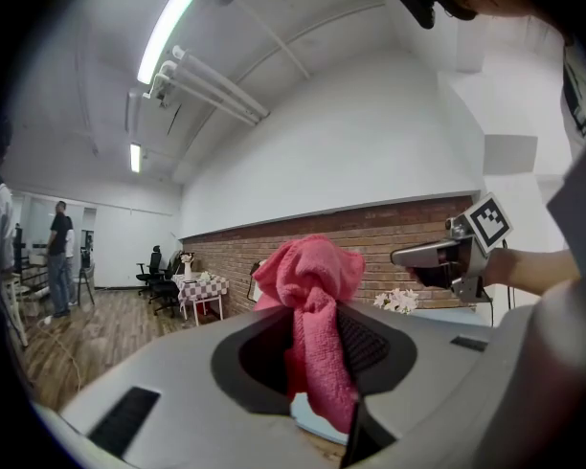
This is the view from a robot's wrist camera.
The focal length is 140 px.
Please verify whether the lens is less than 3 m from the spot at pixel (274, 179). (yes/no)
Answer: Yes
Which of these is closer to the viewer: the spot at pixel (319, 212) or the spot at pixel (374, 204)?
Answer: spot at pixel (374, 204)
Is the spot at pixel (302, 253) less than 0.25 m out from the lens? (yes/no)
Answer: Yes
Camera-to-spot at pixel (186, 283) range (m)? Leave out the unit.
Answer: 1.42
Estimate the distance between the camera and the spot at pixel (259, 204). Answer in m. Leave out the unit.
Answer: 1.36
